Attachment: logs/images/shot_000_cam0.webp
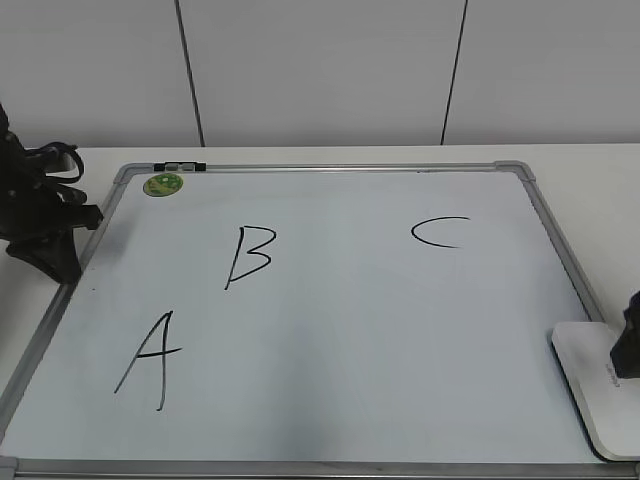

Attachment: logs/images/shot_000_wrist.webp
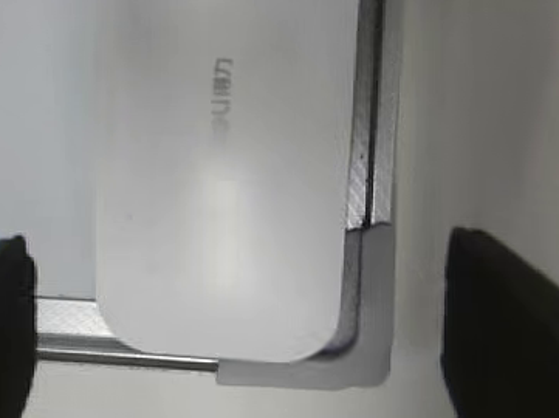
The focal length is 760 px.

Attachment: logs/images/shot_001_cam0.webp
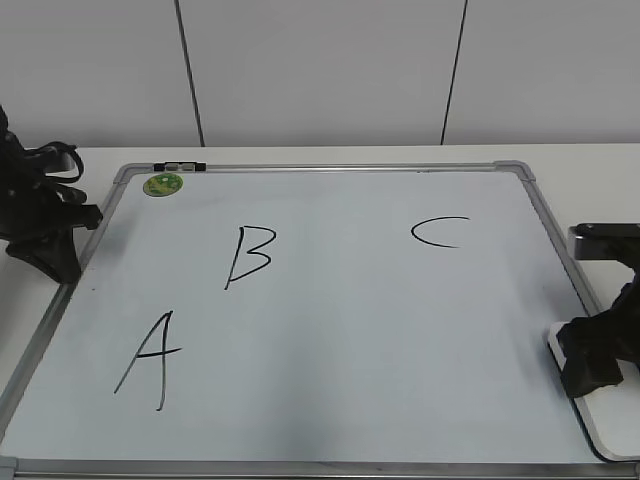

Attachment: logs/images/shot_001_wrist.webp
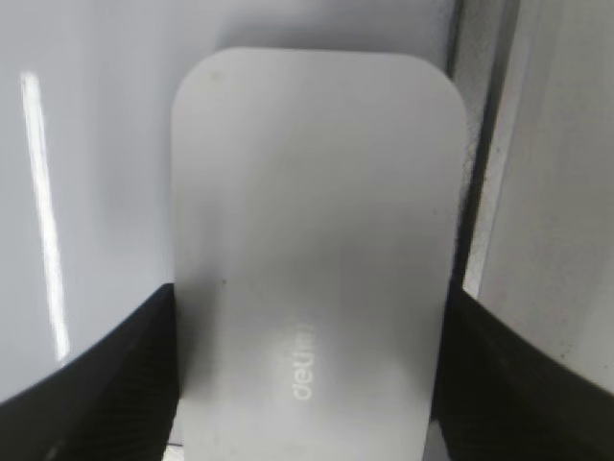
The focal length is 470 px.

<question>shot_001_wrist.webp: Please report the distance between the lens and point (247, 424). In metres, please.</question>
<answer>0.109</answer>
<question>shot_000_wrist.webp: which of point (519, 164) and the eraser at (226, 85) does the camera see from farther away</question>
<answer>point (519, 164)</answer>
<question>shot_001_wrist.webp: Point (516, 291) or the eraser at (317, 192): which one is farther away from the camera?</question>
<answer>point (516, 291)</answer>
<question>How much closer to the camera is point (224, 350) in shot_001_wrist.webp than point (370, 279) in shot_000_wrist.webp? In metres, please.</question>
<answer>0.107</answer>
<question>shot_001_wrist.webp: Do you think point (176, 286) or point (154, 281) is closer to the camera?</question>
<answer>point (176, 286)</answer>
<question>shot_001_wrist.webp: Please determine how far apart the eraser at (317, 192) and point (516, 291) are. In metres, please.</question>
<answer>0.084</answer>
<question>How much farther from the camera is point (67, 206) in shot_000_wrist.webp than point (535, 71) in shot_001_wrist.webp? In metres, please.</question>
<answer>0.092</answer>
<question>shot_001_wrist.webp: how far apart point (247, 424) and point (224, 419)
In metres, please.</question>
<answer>0.006</answer>
